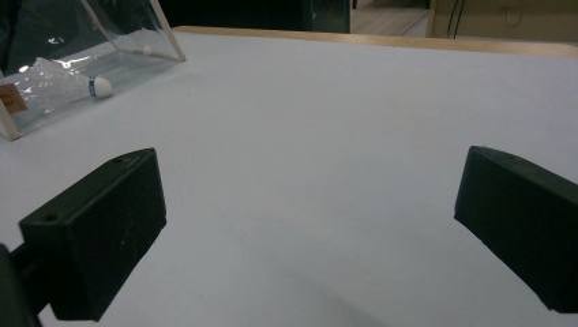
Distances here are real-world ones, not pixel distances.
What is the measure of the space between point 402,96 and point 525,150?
0.117 meters

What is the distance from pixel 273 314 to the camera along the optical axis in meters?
0.146

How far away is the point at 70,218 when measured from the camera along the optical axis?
55mm

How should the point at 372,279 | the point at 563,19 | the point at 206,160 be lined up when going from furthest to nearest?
the point at 563,19, the point at 206,160, the point at 372,279

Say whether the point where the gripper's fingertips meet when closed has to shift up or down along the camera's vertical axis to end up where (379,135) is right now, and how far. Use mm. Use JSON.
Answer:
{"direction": "up", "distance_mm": 30}

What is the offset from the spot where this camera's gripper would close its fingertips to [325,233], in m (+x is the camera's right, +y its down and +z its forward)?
(0.013, 0.036, 0.067)

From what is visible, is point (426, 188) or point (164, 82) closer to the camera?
point (426, 188)

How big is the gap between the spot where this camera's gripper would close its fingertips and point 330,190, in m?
0.098

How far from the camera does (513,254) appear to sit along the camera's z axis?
7.5 cm

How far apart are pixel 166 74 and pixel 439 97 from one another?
368mm

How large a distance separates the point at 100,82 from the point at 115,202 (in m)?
0.403

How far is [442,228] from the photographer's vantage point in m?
0.169

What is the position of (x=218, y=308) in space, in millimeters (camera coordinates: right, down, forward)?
(-36, 76, 153)

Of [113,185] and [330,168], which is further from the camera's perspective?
[330,168]

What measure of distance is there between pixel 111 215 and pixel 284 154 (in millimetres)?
187

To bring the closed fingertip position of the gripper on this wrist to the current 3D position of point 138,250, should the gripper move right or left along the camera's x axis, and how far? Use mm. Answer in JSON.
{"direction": "left", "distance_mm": 47}

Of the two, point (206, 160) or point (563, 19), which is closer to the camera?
point (206, 160)

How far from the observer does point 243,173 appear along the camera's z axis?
23.5cm

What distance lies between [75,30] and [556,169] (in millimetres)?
688

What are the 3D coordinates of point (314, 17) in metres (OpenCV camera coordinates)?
(0.148, -0.840, 1.695)

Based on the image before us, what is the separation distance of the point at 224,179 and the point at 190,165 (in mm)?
41

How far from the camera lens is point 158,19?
1.414 feet

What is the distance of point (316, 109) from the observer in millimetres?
296

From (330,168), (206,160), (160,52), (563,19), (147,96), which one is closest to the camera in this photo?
(330,168)

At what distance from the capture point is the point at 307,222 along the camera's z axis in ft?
0.616

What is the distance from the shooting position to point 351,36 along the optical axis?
494mm

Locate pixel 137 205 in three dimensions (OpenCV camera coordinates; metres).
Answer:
(-0.038, 0.010, 0.074)
